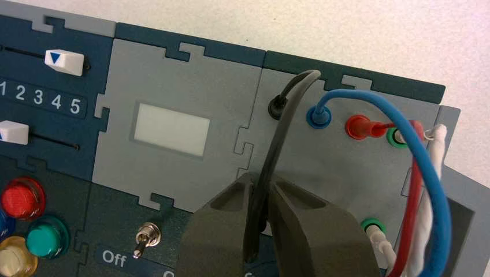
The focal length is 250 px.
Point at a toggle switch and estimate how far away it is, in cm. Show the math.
Location: (63, 60)
Endpoints: (61, 72), (66, 51)
Apparent span = √((66 - 61)² + (72 - 51)²) = 22 px
Actual span ≈ 1.4 cm
Depth = focal length × actual span / apparent span = 250 × 1.4 / 22 = 15.9 cm
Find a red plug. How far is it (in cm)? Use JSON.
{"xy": [363, 128], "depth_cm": 13.2}
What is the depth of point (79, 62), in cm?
15.3
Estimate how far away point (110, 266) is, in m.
0.168
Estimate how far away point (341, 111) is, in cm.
14.0
